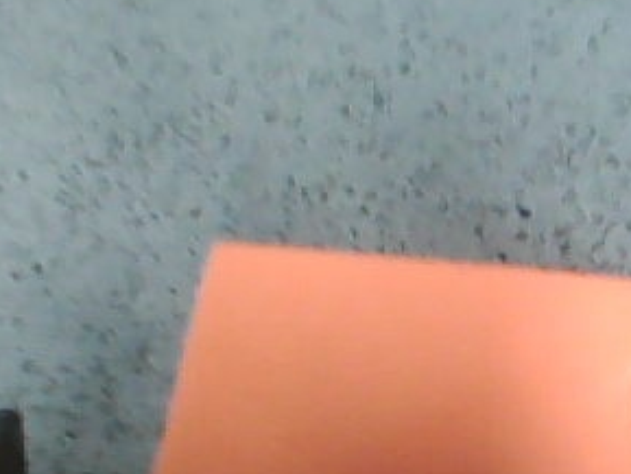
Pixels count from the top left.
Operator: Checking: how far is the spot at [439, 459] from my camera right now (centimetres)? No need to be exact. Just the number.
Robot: 12
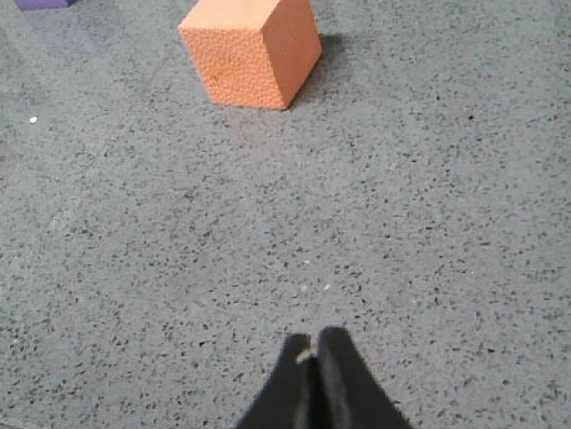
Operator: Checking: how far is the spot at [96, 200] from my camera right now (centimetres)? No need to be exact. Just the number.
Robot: 38
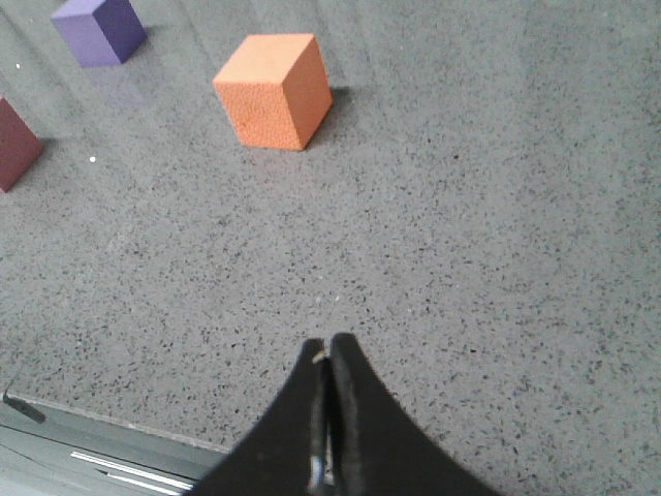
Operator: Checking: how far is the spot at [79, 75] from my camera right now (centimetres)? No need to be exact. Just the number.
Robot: 57
